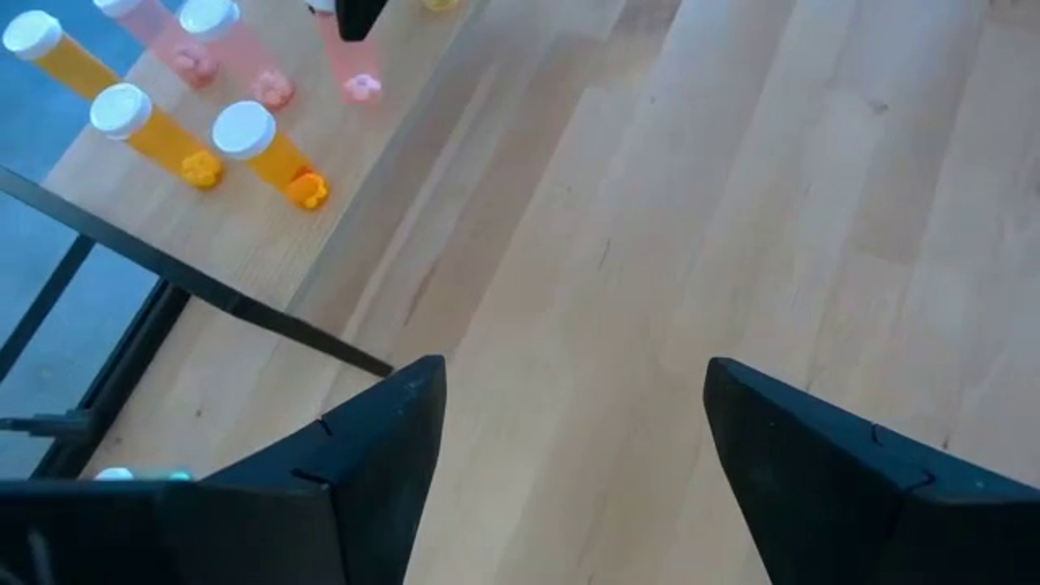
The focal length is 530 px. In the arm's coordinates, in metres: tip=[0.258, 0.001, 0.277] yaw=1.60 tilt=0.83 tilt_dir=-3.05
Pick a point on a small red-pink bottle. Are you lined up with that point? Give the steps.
Small red-pink bottle: pixel (221, 34)
Where the gripper would land if lowered vertically: (571, 515)
Offset right in the image ≈ -0.164 m
Offset up in the image ≈ 0.203 m
Image right, in the arm's axes = (cos(yaw), sin(yaw)) = (cos(1.60), sin(1.60)) = (-0.029, 1.000)
Image up, in the arm's axes = (-sin(yaw), cos(yaw)) = (-1.000, -0.029)
Move = offset right * image right + offset up * image up = -0.164 * (-0.029, 1.000) + 0.203 * (-1.000, -0.029) = (-0.198, -0.170) m
Target = tip + move = (0.258, 0.001) + (-0.198, -0.170) = (0.060, -0.169) m
Length of the move = sqrt((-0.198)^2 + (-0.170)^2) = 0.261 m
Lined up (within 0.02 m)? 0.261 >= 0.02, so no
